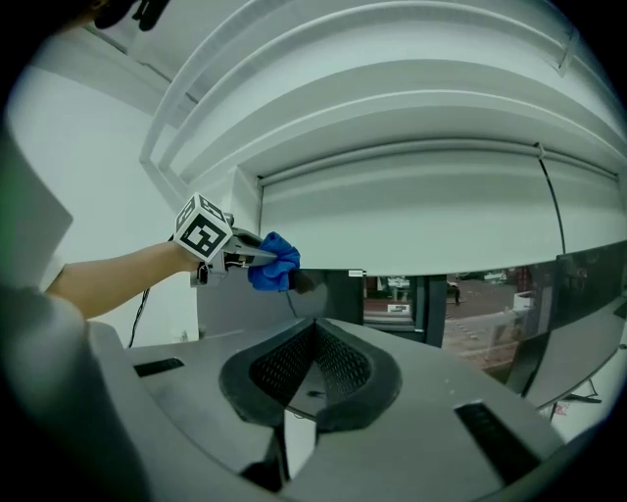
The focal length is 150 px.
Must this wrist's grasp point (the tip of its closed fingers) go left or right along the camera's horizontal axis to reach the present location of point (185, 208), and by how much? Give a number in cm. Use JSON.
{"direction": "left", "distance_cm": 21.5}

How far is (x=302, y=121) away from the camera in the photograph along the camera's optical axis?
1.971 feet

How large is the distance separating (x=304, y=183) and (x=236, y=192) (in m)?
0.400

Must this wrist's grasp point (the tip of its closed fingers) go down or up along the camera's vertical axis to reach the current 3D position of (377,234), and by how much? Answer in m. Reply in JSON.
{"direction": "up", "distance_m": 0.103}

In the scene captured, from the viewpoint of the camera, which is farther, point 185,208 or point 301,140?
point 301,140

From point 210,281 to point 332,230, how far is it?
552 mm

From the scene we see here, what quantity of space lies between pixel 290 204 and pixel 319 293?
66.2 cm

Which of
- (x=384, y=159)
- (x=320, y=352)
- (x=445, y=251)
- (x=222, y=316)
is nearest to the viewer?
(x=320, y=352)

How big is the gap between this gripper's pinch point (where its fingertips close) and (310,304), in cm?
18.2

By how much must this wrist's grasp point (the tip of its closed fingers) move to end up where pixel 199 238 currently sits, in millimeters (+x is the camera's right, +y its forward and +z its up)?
(-173, 90, 65)

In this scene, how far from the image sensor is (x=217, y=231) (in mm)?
208

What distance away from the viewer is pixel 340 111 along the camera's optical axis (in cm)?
51.4

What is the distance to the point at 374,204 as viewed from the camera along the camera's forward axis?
2.058 ft

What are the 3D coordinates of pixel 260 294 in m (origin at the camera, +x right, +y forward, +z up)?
(-0.133, 0.339, -0.117)

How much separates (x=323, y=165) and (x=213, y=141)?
790 millimetres

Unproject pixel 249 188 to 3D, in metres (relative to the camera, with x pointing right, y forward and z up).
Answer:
(-0.418, 0.868, 0.369)

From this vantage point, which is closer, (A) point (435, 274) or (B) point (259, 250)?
(B) point (259, 250)

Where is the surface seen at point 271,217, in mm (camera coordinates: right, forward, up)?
(-263, 878, 179)

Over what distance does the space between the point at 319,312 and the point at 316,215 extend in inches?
21.88

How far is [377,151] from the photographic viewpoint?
614 mm

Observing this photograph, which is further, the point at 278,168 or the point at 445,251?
the point at 278,168

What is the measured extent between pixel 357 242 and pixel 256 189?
2.421ft

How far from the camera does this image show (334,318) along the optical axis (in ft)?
0.833

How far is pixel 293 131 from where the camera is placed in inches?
24.18

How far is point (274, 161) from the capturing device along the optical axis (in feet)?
2.545

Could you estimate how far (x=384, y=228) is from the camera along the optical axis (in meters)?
0.599

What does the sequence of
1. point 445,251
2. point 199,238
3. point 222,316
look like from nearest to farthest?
point 199,238 → point 222,316 → point 445,251
